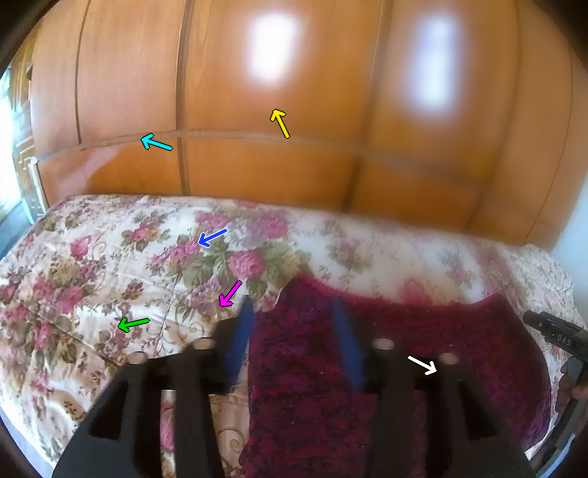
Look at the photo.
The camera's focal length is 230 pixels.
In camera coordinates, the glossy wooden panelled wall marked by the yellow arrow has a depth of 39.2cm.
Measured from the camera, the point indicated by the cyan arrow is 41.4cm away.
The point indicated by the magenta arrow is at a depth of 27.6cm.
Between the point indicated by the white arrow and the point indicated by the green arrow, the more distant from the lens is the point indicated by the green arrow.
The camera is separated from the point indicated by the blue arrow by 35.2cm.
